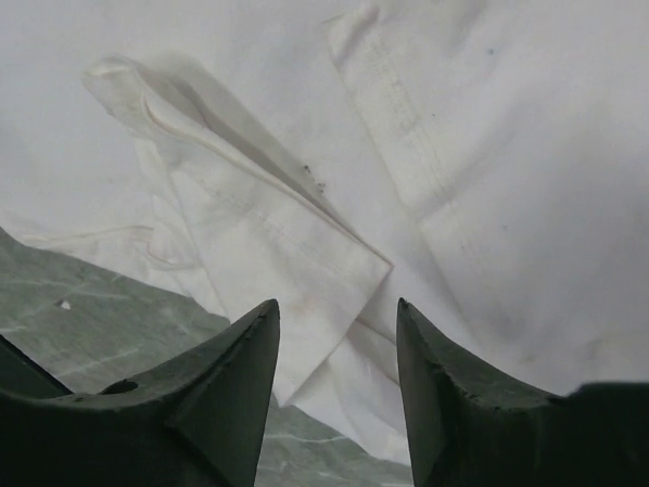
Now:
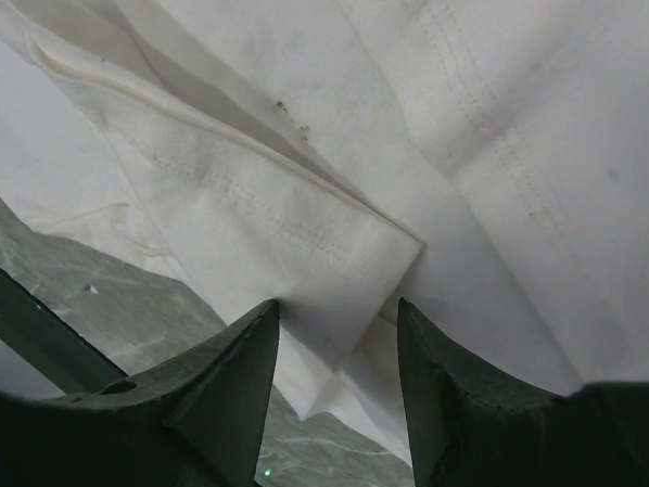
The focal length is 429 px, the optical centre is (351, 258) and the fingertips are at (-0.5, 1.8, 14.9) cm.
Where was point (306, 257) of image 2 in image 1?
[314, 271]
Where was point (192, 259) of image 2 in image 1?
[222, 270]
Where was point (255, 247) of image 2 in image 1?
[277, 263]
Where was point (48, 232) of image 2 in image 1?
[43, 248]
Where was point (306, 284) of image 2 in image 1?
[310, 291]
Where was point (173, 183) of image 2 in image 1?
[223, 213]
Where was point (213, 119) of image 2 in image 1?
[267, 173]
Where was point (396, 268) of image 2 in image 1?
[374, 282]
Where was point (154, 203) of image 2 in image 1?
[200, 226]
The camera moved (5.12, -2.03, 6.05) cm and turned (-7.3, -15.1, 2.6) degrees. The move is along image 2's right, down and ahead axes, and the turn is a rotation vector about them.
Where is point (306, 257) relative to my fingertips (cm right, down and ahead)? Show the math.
Same point in image 1: (314, 271)
Lens distortion: small
Corrected for the turn = (314, 271) rotated by (7.3, 15.1, -2.6) degrees = (428, 215)
Disparity in x = 428 - 306 = 122 px
Pixels from centre = 428 - 351 = 77 px
Depth = (focal length * move right - pixels from centre * move ahead) / disparity = (429 * 5.12 - 77 * 6.05) / 122 = (2196.48 - 465.85) / 122 = 1730.63 / 122 = 14.2 cm
Right of the camera = (x - centre x) * depth / focal length = (306 - 351) * 14.2 / 429 = -1.5 cm
Down from the camera = (y - centre y) * depth / focal length = (257 - 258) * 14.2 / 429 = 0.0 cm
Offset = (right, down, depth) - fingertips = (-1.5, 0.0, 14.2) - (-0.5, 1.8, 14.9) = (-1.0, -1.8, -0.7) cm
Between the fingers? maybe
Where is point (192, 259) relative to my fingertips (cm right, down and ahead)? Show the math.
Same point in image 1: (222, 270)
Lens distortion: small
Corrected for the turn = (222, 270) rotated by (7.3, 15.1, -2.6) degrees = (338, 219)
Disparity in x = 338 - 192 = 146 px
Pixels from centre = 338 - 351 = -13 px
Depth = (focal length * move right - pixels from centre * move ahead) / disparity = (429 * 5.12 - (-13) * 6.05) / 146 = (2196.48 - (-78.65)) / 146 = 2275.13 / 146 = 15.6 cm
Right of the camera = (x - centre x) * depth / focal length = (192 - 351) * 15.6 / 429 = -5.8 cm
Down from the camera = (y - centre y) * depth / focal length = (259 - 258) * 15.6 / 429 = 0.0 cm
Offset = (right, down, depth) - fingertips = (-5.8, 0.0, 15.6) - (-0.5, 1.8, 14.9) = (-5.3, -1.8, 0.7) cm
Between the fingers? no
